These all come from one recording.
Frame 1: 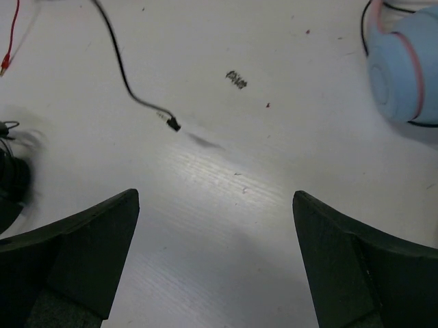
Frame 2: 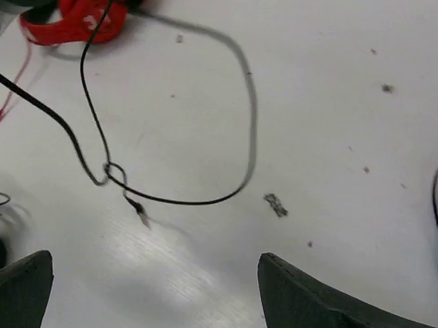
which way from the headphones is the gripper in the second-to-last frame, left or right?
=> left
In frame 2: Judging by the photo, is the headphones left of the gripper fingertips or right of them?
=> left
